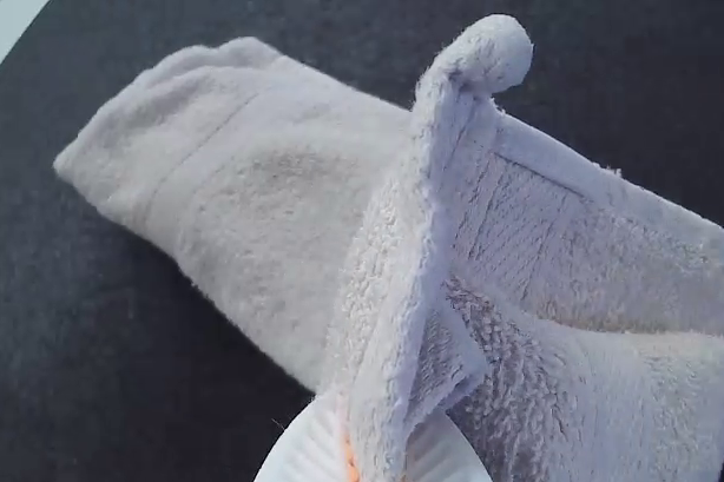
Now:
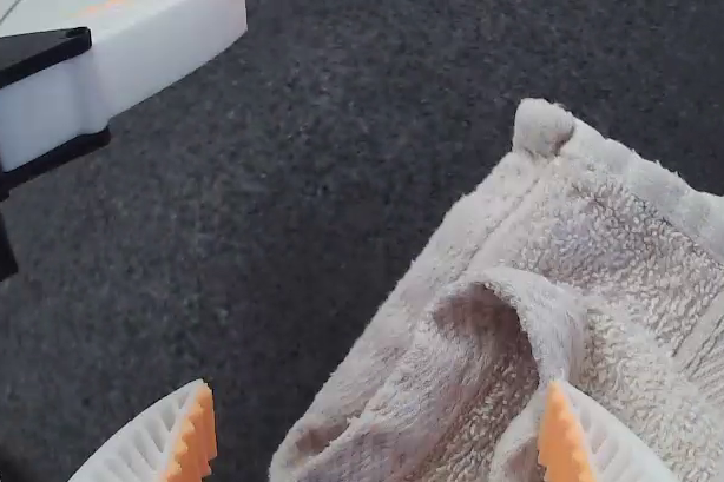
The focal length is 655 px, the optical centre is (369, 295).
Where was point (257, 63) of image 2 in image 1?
[42, 78]
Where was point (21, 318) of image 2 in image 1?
out of view
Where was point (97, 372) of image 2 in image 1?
out of view
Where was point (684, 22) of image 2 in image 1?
out of view
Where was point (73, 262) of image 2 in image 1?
out of view
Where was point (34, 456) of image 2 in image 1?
out of view
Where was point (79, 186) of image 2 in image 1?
out of view
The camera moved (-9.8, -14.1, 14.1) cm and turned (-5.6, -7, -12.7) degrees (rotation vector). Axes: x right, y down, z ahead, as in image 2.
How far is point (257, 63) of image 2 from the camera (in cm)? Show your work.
Match in image 1: (42, 78)
Lens distortion: too large to triangulate
Estimated depth ≈ 24.8 cm
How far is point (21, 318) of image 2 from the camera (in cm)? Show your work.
Match in image 1: out of view, so can't triangulate
Estimated depth ≈ 26.2 cm
